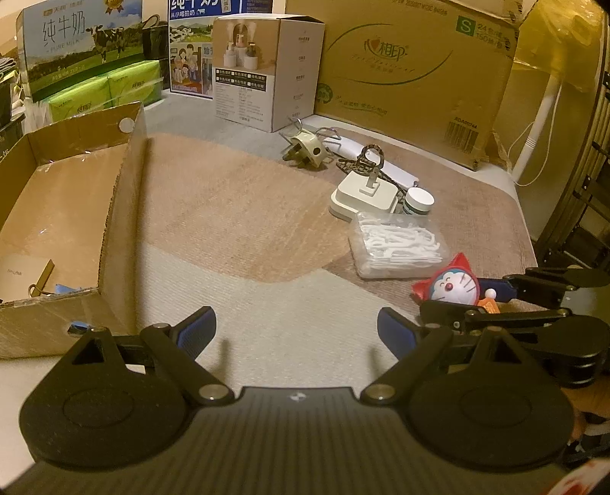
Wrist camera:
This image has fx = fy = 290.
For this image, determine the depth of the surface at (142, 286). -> About 199mm
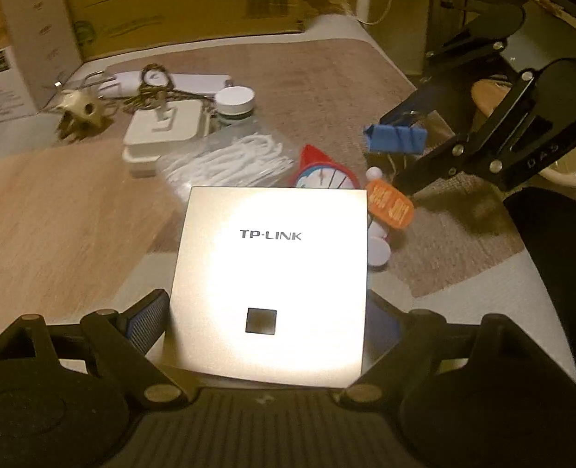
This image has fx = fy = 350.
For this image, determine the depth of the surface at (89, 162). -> About 246mm
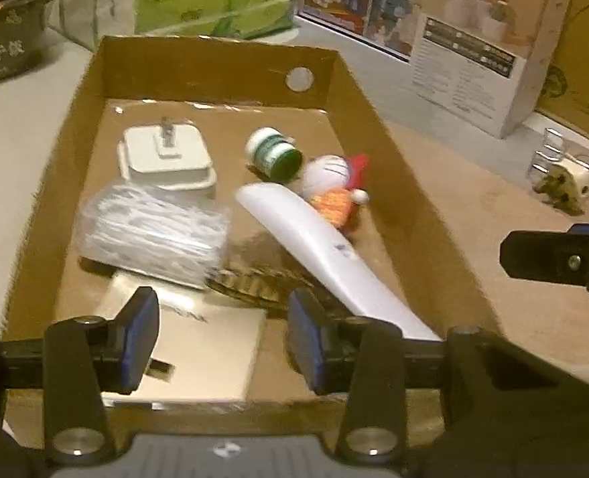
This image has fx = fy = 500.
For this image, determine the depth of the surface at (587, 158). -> About 500mm
